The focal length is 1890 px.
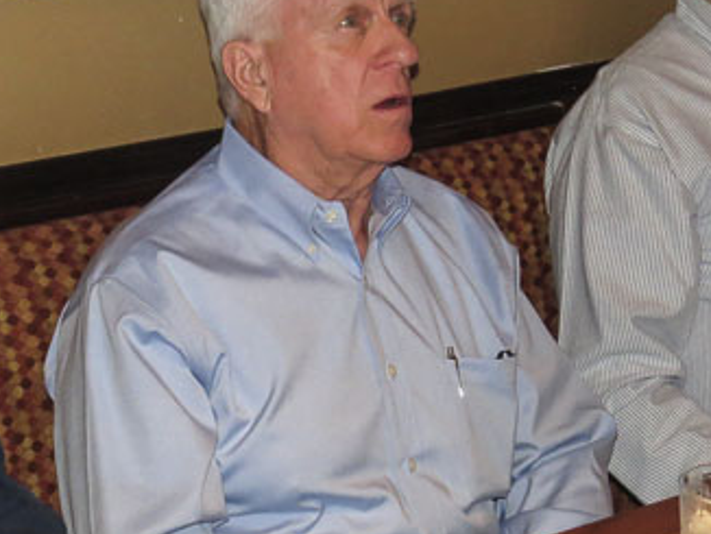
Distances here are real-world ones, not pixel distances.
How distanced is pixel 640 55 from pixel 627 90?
118mm

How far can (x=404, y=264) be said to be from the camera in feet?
8.01

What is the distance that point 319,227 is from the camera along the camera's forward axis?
237 cm

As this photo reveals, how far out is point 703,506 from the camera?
5.54 ft

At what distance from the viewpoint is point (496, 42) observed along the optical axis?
333 cm

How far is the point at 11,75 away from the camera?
8.83ft

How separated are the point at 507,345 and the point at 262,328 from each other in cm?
39

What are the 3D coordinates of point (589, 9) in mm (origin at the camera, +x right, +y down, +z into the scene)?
(426, -469, 3490)

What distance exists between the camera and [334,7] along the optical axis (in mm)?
2438

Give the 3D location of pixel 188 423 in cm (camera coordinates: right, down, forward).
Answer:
(-19, 18, 219)

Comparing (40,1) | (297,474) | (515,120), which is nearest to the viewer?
(297,474)

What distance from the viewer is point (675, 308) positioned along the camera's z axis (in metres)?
2.78

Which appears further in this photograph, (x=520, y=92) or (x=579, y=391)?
(x=520, y=92)

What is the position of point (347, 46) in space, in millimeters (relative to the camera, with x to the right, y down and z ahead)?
(-10, -282, 2430)

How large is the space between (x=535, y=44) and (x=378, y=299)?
115 centimetres

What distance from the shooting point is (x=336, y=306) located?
235 cm

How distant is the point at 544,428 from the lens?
2.50 meters

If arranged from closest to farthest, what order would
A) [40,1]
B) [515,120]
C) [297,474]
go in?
1. [297,474]
2. [40,1]
3. [515,120]

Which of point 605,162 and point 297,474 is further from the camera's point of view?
point 605,162

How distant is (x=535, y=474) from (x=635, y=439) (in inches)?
9.6

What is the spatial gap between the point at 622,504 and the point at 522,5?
897mm

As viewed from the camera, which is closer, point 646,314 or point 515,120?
point 646,314

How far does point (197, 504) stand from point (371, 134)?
1.79 ft
